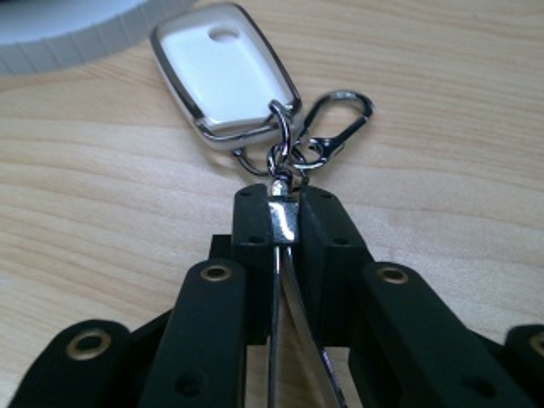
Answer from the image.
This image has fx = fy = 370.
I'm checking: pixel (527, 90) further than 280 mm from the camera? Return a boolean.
false
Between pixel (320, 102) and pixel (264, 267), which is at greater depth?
pixel (320, 102)
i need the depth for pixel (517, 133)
141 mm
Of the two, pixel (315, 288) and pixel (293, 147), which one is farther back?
pixel (293, 147)
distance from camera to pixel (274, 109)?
119 mm
